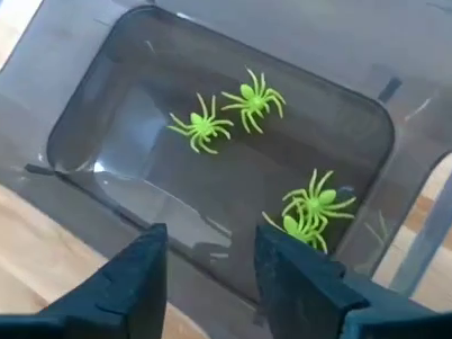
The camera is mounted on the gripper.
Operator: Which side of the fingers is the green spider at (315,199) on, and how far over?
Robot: 0.056 metres right
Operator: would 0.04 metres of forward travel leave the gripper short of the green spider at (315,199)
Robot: yes
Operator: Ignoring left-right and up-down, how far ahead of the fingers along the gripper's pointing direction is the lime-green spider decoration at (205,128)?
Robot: 0.101 metres
